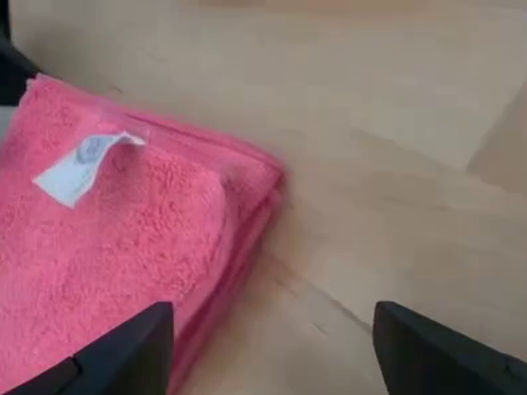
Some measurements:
How far across, left or right, is the towel at 114,241 from the jaws?
Answer:
6.0 centimeters to the left.
How far across, left or right, is the white tag from the jaws?
Answer:
7.4 centimeters to the left.
Would moving the gripper 5 centimeters in its pointing direction leave it still before the towel at 114,241? Return a boolean.
Answer:
True
On the wrist camera, does the arm need to shift up or down to be pointed dead at the white tag?
Answer:
Up.
